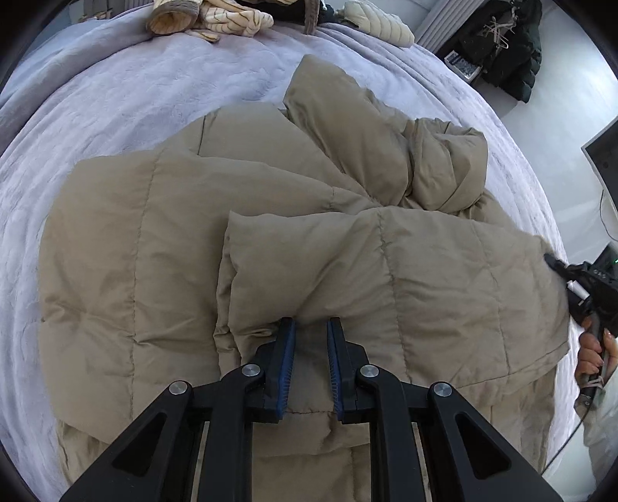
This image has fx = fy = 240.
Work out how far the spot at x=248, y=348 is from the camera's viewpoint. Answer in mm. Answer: 101 mm
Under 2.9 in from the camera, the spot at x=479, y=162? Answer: no
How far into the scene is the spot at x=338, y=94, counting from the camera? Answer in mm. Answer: 146 mm
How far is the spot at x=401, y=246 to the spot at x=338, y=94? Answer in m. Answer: 0.121 m
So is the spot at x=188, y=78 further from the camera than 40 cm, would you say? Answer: no
